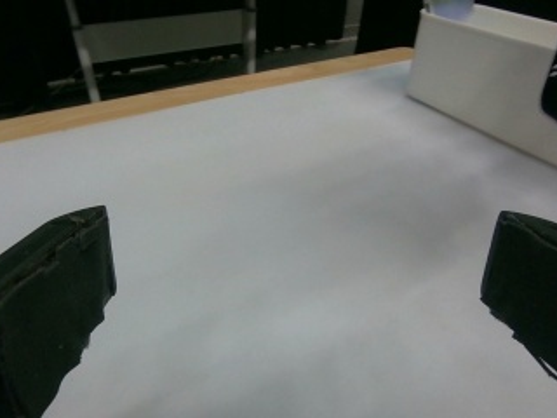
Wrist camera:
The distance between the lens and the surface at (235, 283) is 9.2 in.
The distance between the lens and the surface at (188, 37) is 66.0 in.
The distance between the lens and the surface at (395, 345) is 8.2 in.
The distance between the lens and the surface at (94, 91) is 61.6 in.
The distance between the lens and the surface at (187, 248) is 10.1 in.
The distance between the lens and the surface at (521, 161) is 14.5 in.
